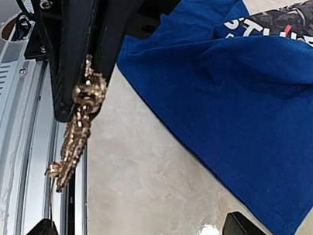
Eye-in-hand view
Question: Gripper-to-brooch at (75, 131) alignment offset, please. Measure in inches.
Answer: Left: 0.7 inches; up: 1.9 inches

